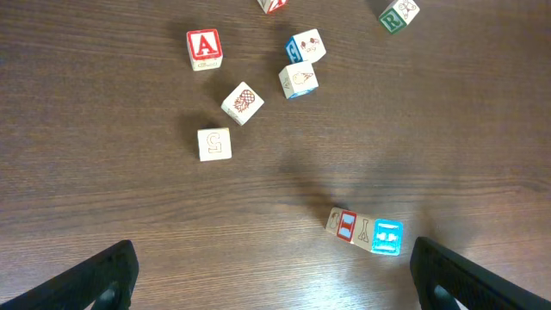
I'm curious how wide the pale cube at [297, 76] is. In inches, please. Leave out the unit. 1.5
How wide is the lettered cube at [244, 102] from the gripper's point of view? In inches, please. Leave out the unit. 1.4
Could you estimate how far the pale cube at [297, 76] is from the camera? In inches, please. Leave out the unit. 12.0
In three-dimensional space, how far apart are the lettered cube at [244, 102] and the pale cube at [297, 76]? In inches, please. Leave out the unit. 2.6
